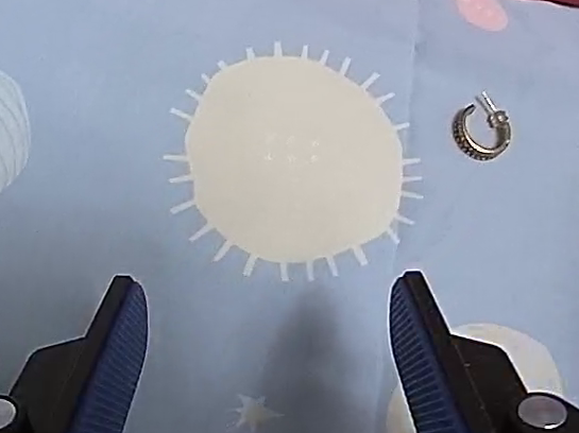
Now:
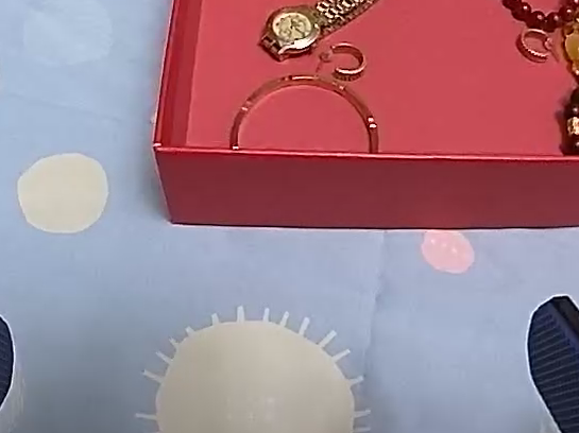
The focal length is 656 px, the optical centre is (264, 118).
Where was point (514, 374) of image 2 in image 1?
[558, 134]
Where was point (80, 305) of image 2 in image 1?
[96, 41]
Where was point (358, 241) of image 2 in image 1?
out of view
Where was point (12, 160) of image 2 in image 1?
out of view
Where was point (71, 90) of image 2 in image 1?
out of view
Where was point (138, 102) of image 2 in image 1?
out of view
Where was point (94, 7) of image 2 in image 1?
out of view
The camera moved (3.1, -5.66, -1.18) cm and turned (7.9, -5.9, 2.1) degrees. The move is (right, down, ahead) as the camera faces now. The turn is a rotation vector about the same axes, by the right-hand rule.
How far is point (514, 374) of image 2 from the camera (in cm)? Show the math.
Match in image 1: (558, 134)
Lens distortion: too large to triangulate
Estimated depth ≈ 19.3 cm
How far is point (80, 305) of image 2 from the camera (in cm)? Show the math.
Match in image 1: (96, 41)
Lens distortion: too large to triangulate
Estimated depth ≈ 20.5 cm
